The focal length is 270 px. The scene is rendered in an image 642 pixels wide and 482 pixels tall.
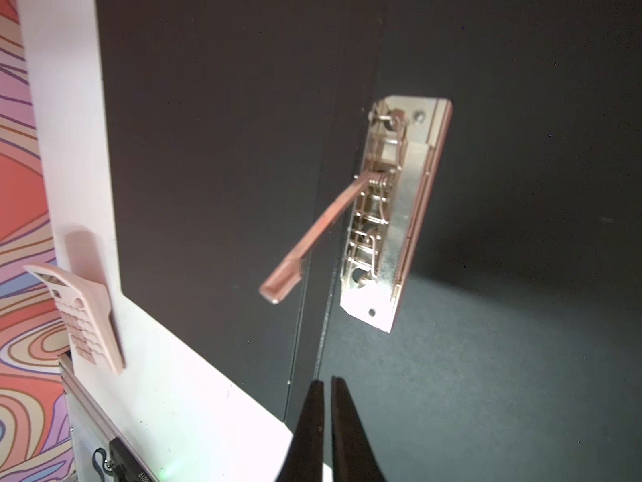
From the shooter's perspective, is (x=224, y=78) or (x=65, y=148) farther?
(x=65, y=148)

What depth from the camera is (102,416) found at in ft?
1.40

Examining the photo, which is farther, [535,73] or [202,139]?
[202,139]

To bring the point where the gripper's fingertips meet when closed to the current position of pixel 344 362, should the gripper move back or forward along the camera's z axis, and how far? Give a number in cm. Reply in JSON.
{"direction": "forward", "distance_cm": 6.5}

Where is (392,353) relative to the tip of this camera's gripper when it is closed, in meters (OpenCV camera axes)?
(0.037, 0.005, 0.048)

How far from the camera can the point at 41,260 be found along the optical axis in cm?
44.7

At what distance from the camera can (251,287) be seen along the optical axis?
7.51 inches

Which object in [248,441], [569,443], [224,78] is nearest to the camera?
[569,443]

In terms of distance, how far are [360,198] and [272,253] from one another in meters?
0.07

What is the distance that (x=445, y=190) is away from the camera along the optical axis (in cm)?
11.5

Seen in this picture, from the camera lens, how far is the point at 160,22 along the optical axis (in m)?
0.19

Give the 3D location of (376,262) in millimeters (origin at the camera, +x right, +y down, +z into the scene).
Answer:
(28, 10, 137)

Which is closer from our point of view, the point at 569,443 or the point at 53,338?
the point at 569,443

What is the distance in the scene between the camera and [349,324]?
6.02 inches

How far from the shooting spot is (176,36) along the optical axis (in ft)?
0.62

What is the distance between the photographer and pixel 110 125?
0.26 m

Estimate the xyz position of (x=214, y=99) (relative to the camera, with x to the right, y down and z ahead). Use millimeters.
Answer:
(-70, -87, 179)

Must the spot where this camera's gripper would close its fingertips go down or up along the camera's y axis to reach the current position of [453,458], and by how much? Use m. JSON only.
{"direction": "down", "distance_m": 0.052}

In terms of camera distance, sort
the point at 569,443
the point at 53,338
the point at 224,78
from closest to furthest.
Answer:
the point at 569,443, the point at 224,78, the point at 53,338

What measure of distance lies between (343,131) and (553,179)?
88 millimetres

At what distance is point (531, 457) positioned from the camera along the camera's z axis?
0.12 m

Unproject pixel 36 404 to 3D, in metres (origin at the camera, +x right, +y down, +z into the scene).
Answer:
(-0.512, 0.276, 0.493)

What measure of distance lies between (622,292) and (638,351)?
0.066ft

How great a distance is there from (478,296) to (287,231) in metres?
0.10

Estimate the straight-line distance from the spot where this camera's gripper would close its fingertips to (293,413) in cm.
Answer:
11.7

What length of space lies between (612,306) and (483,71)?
0.09 metres

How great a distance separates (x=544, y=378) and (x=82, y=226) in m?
0.45
